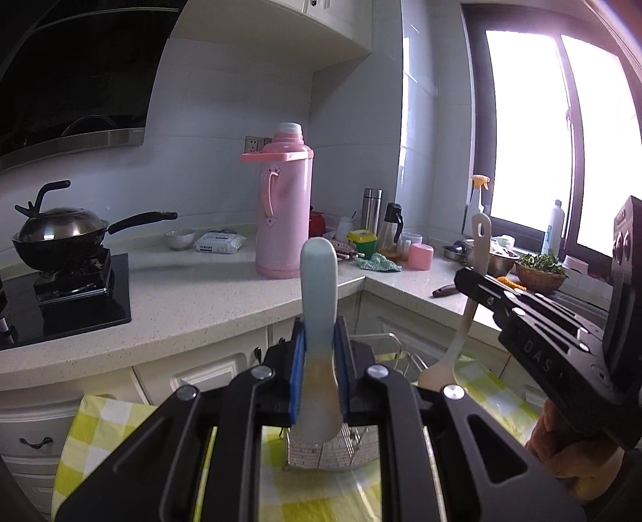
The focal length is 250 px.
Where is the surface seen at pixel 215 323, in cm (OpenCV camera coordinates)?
(-17.7, 10.0, 38.7)

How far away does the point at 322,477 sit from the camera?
0.746ft

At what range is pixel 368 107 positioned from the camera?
31.63 inches

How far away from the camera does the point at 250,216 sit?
1.028 m

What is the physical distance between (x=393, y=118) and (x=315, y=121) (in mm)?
426

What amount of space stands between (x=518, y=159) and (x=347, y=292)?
1.056 meters

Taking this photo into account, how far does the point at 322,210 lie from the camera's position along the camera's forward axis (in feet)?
3.533

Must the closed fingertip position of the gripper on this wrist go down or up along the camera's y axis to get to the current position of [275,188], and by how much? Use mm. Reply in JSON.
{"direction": "up", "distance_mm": 202}

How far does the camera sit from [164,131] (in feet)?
2.182

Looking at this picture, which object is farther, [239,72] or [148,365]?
[239,72]

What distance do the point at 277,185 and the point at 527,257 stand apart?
2.843 feet

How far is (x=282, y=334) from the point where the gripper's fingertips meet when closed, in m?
0.440

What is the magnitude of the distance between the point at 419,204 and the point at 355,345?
98.7 centimetres

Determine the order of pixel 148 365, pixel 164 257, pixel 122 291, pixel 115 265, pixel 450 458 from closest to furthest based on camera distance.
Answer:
pixel 450 458 < pixel 148 365 < pixel 122 291 < pixel 115 265 < pixel 164 257

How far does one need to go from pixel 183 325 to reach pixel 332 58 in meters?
1.135

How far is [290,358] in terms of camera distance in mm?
90

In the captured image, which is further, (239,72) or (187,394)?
(239,72)

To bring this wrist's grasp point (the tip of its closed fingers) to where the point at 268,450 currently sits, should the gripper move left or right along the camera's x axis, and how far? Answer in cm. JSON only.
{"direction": "left", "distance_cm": 6.9}

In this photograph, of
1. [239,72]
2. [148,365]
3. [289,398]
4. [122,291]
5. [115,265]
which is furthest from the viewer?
[239,72]

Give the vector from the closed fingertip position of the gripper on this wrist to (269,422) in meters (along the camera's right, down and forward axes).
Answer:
(-0.016, 0.016, -0.064)

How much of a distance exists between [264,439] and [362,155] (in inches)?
36.25

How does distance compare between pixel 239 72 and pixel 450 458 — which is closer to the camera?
pixel 450 458

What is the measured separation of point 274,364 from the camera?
0.088 m

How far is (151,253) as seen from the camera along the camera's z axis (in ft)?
2.244

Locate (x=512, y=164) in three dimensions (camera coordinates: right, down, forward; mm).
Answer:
(916, -475, 841)

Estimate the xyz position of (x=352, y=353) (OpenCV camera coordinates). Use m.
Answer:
(0.013, 0.036, 0.093)

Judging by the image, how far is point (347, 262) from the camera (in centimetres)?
74.2
